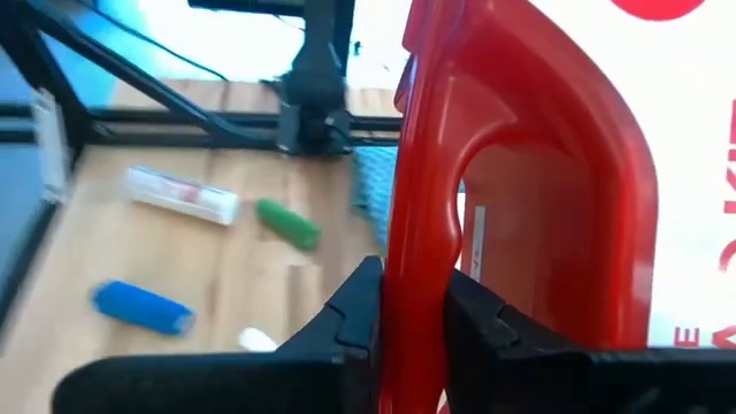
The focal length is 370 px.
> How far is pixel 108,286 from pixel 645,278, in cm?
52.7
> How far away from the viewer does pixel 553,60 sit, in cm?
9.2
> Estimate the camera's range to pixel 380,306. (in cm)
7.8
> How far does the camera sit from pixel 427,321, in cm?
8.2
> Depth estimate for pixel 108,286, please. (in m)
0.443
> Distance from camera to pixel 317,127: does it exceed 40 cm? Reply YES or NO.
YES
